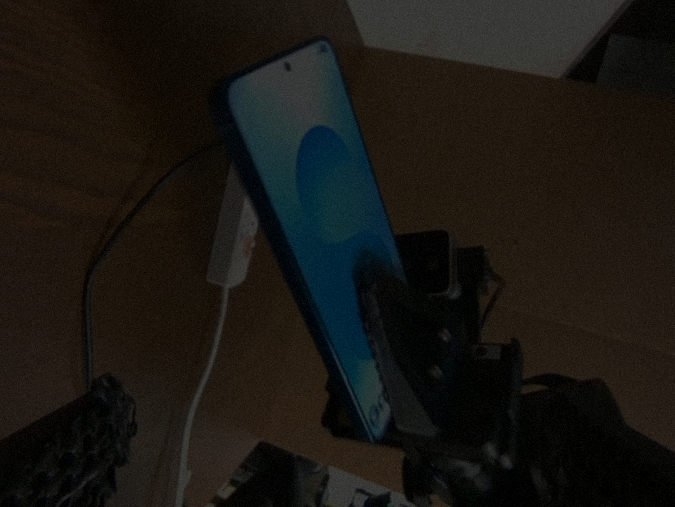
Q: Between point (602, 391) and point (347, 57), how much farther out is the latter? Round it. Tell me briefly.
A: Depth-wise, point (347, 57) exceeds point (602, 391) by 21 in.
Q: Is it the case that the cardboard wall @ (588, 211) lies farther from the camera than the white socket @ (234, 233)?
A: Yes.
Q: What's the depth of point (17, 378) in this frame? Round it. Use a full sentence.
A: Relative to the camera, point (17, 378) sits at a depth of 11 in.
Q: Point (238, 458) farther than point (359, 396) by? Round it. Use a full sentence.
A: Along the depth axis, point (238, 458) lies beyond point (359, 396) by 23 in.
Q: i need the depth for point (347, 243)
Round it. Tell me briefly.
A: The camera sees point (347, 243) at a depth of 7 in.
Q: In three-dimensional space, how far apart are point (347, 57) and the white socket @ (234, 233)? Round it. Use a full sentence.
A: The distance from point (347, 57) to the white socket @ (234, 233) is 18 in.
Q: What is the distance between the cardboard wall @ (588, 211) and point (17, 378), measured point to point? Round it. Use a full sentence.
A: The cardboard wall @ (588, 211) and point (17, 378) sit about 31 in from each other.
